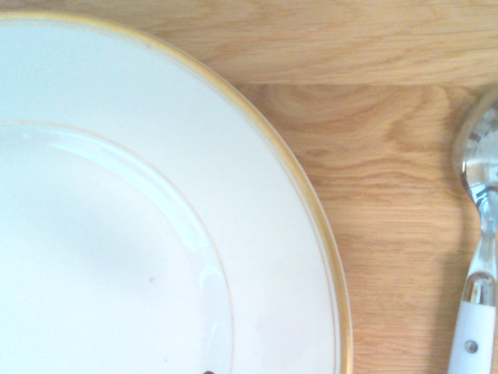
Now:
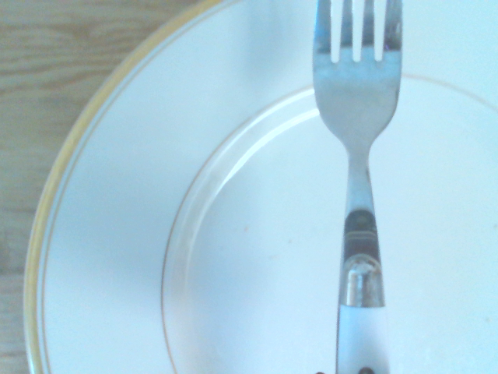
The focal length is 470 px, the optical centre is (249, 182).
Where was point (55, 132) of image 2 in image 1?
out of view
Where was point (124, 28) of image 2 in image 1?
out of view
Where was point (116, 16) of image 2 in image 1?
out of view
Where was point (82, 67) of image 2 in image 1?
out of view
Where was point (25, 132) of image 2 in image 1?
out of view
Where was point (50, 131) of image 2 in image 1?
out of view
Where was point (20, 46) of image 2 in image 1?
out of view
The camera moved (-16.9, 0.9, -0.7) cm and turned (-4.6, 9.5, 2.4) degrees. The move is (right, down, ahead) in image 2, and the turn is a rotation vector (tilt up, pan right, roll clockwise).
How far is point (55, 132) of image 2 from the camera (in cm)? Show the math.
Same point in image 1: out of view, so can't triangulate
Depth ≈ 17.1 cm
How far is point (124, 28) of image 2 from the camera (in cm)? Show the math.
Same point in image 1: out of view, so can't triangulate
Depth ≈ 17.4 cm
